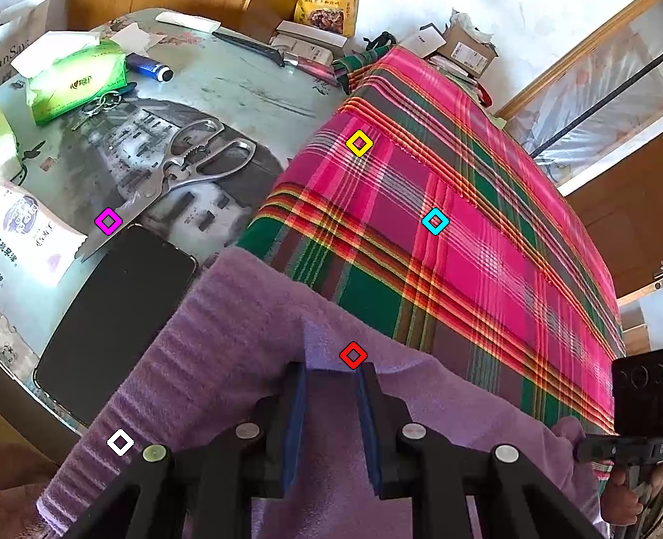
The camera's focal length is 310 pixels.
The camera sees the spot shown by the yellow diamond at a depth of 8 inches.
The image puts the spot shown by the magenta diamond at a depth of 9 inches.
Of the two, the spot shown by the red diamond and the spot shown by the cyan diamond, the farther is the spot shown by the cyan diamond.
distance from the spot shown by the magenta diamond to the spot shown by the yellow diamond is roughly 9 inches
